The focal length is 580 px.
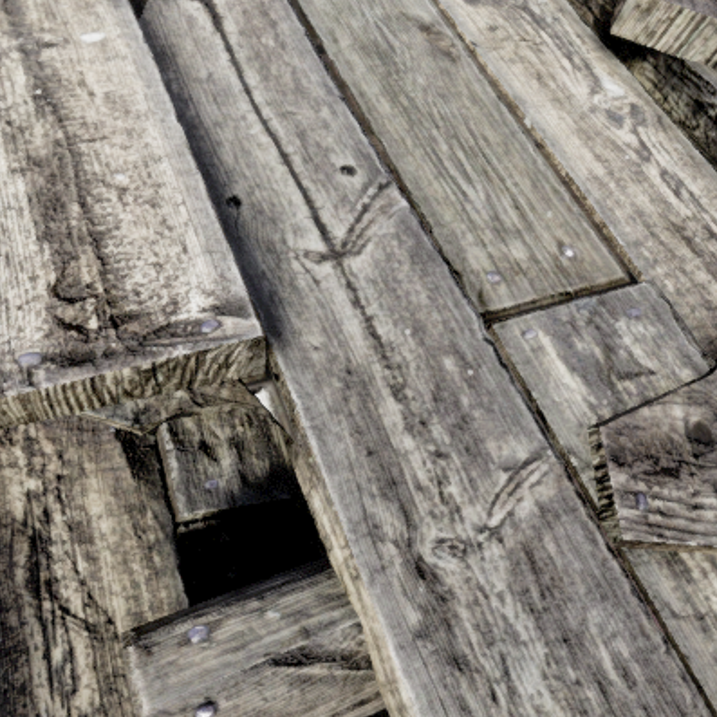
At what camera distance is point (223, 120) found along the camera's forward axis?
1.77 meters

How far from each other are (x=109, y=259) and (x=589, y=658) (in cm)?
130

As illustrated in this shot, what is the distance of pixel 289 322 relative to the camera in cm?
143

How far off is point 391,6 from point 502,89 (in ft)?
1.85

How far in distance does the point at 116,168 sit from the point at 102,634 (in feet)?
3.92

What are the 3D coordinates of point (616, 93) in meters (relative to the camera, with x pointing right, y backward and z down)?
(0.94, -2.27, -0.97)

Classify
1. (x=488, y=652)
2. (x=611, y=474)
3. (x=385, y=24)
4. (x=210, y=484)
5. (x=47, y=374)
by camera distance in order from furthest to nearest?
(x=385, y=24), (x=210, y=484), (x=611, y=474), (x=488, y=652), (x=47, y=374)

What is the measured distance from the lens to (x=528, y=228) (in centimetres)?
186

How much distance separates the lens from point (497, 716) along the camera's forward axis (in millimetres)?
1071

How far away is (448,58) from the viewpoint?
2.22 m

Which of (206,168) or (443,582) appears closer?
(443,582)

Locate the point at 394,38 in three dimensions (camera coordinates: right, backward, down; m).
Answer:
(0.12, -2.21, -1.16)

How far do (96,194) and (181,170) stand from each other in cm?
21

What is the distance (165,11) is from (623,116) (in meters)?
1.64

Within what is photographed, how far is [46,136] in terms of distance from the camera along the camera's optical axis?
4.59 ft

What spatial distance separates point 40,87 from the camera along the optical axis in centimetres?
149

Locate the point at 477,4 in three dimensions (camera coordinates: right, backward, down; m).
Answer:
(0.46, -2.41, -1.38)

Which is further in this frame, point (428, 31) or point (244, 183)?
point (428, 31)

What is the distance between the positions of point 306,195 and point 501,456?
0.89 m

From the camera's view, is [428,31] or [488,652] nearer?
[488,652]

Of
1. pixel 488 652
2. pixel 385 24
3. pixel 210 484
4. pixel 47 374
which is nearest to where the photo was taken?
pixel 47 374

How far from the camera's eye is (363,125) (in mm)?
1932

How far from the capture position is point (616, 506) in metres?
1.33
